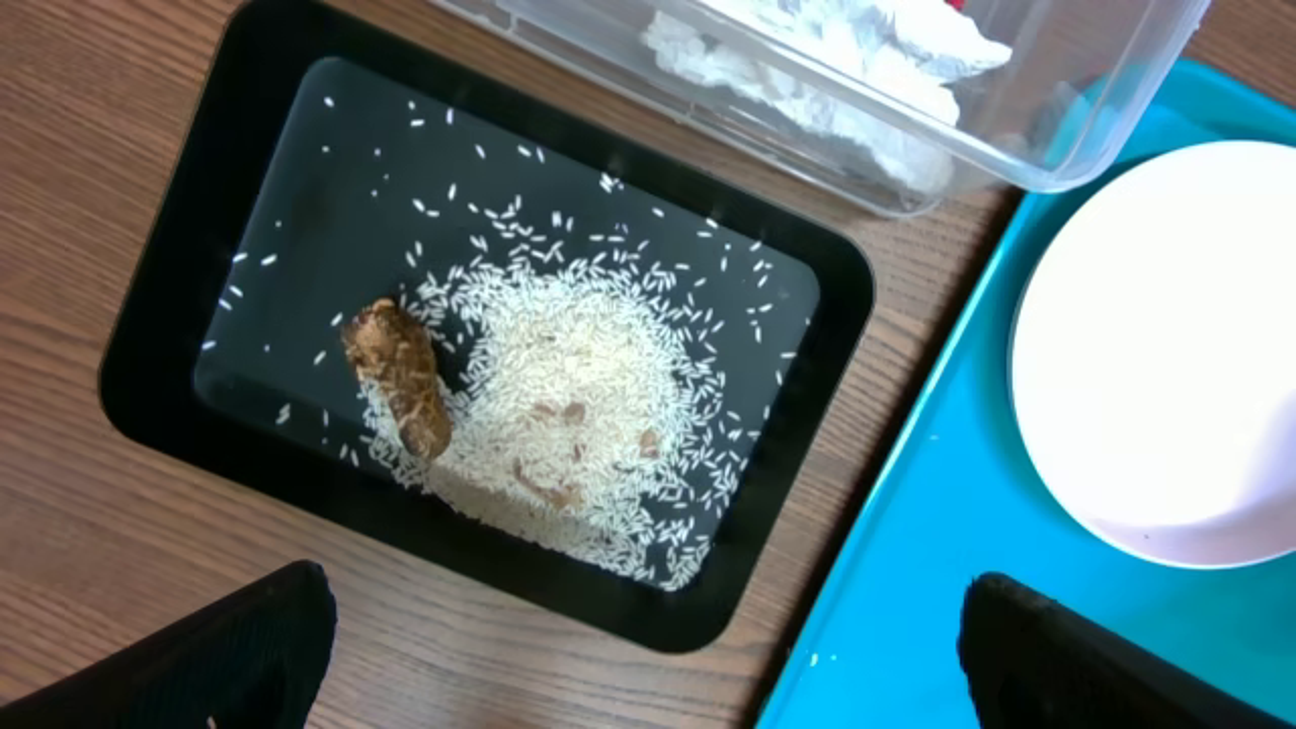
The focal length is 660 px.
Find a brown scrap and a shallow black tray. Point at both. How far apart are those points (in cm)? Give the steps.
Brown scrap: pixel (385, 337), depth ~ 26.9 cm
Shallow black tray: pixel (286, 33), depth ~ 26.0 cm
Gap in the image plane ~ 12.6 cm
Depth gap = 26.9 - 26.0 = 0.9 cm
Total distance = sqrt(gap in the image plane**2 + depth gap**2) = sqrt(12.6**2 + 0.9**2) = 12.6 cm
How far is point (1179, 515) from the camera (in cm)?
30.2
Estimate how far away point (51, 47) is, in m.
0.280
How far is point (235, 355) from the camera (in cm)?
29.2
